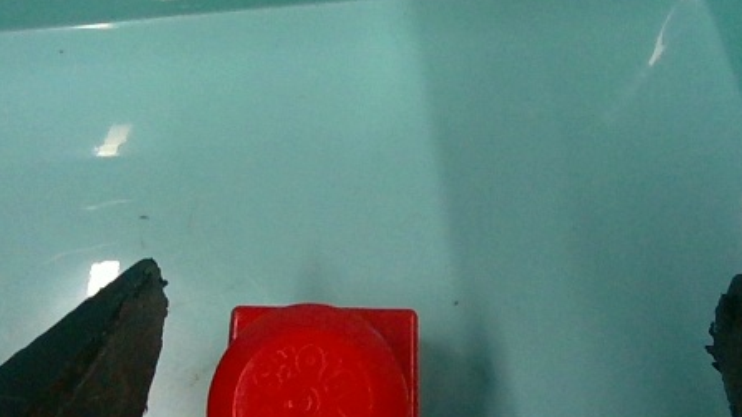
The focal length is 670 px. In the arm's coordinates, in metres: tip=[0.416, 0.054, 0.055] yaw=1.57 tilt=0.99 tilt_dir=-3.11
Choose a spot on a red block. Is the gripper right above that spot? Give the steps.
Red block: at (311, 404)
Spot straight below the gripper: (432, 341)
Error right in the image ≈ -0.017 m
Error up in the image ≈ -0.018 m
Image right, in the arm's axes = (cos(yaw), sin(yaw)) = (cos(1.57), sin(1.57)) = (0.001, 1.000)
Image up, in the arm's axes = (-sin(yaw), cos(yaw)) = (-1.000, 0.001)
Move = error right × image right + error up × image up = -0.017 × (0.001, 1.000) + (-0.018) × (-1.000, 0.001) = (0.018, -0.017) m
New position = tip + move = (0.416, 0.054) + (0.018, -0.017) = (0.434, 0.037) m
Length of the move = √(0.018² + (-0.017)²) = 0.025 m
Lined up (within 0.02 m)? 0.025 ≥ 0.02, so no
